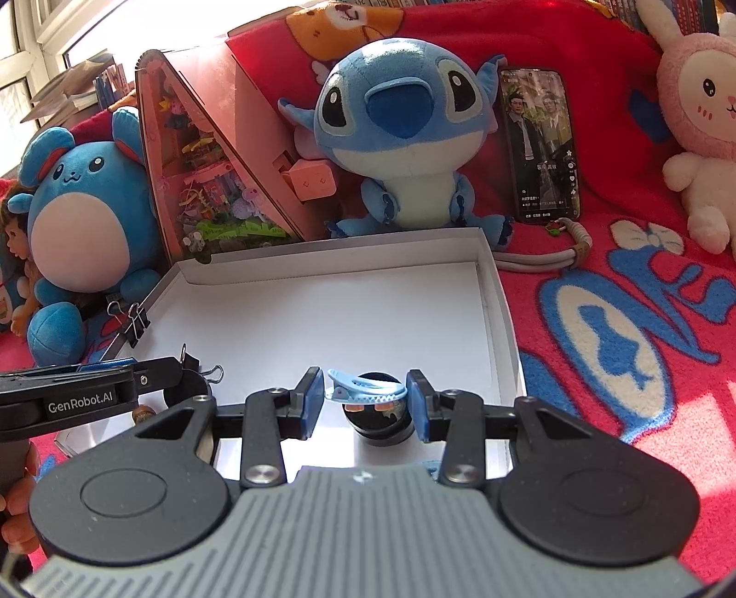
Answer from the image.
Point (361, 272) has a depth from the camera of 29.1 cm.
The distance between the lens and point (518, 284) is 24.7 cm.
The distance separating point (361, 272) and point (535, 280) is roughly 14.5 cm.
